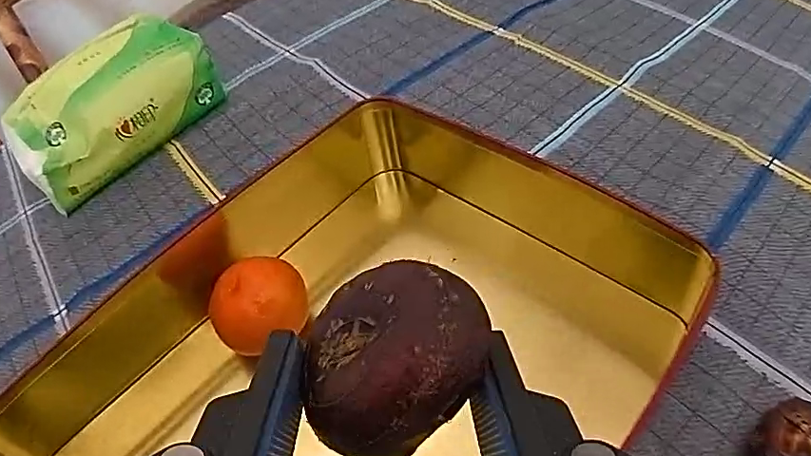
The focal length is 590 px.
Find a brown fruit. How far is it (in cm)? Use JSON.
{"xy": [396, 343], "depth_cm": 10.1}
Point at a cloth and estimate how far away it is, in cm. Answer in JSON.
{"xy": [518, 22], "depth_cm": 39.2}
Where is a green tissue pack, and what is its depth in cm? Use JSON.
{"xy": [127, 90], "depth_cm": 32.4}
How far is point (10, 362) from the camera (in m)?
0.253
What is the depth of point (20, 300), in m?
0.283
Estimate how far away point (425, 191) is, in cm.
28.6
